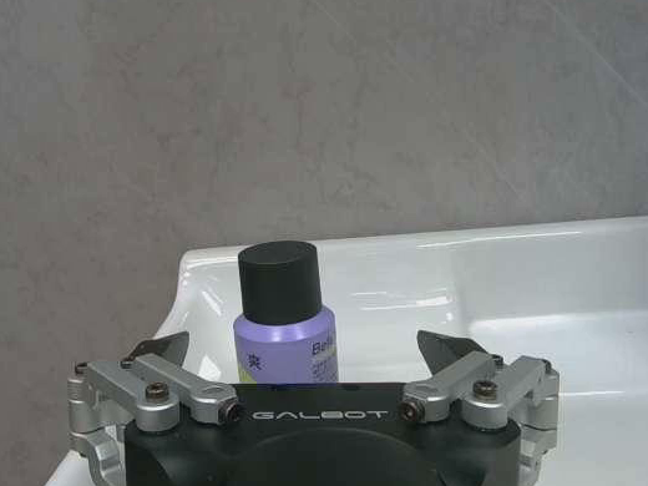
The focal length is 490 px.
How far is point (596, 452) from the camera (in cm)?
29.0
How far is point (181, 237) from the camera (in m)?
0.422
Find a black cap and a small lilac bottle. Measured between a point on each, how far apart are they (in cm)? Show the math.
Black cap: at (281, 284), depth: about 20.0 cm
Small lilac bottle: at (285, 345), depth: about 19.8 cm
Difference across the image: about 2.5 cm
Depth difference = 20.0 - 19.8 = 0.2 cm
Total distance = sqrt(difference across the image^2 + depth difference^2) = sqrt(2.5^2 + 0.2^2) = 2.5 cm
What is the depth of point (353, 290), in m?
0.380
